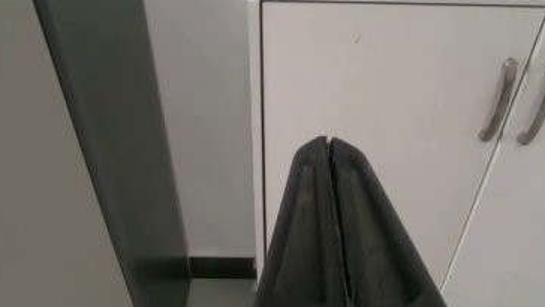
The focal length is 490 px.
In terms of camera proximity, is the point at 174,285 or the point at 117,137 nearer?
the point at 117,137

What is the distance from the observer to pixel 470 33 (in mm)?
439

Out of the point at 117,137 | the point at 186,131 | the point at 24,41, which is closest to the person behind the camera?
the point at 24,41

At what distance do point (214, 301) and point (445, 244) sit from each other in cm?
59.8

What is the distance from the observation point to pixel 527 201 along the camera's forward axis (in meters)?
0.57

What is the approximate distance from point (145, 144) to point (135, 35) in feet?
0.51

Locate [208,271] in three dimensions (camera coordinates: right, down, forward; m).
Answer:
(-0.143, 0.264, 1.109)

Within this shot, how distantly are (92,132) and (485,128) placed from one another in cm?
40.8

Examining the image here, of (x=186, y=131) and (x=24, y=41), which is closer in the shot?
(x=24, y=41)

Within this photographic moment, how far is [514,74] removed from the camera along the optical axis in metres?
0.46

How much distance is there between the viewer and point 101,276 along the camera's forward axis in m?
0.68

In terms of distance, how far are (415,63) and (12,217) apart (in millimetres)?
495

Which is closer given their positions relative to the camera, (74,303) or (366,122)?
(366,122)

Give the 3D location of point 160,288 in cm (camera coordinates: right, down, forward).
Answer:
(-19.1, 22.9, 84.5)

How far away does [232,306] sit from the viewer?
3.496ft

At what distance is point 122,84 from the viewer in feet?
2.06

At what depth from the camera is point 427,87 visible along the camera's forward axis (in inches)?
18.74

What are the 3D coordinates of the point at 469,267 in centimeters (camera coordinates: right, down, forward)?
(26.5, 15.3, 66.0)

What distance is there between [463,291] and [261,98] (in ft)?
1.42

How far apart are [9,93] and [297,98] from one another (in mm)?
276

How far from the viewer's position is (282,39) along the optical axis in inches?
17.49

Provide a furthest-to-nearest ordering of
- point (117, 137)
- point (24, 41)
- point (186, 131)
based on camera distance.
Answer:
point (186, 131) → point (117, 137) → point (24, 41)

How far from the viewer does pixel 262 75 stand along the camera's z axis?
1.534ft
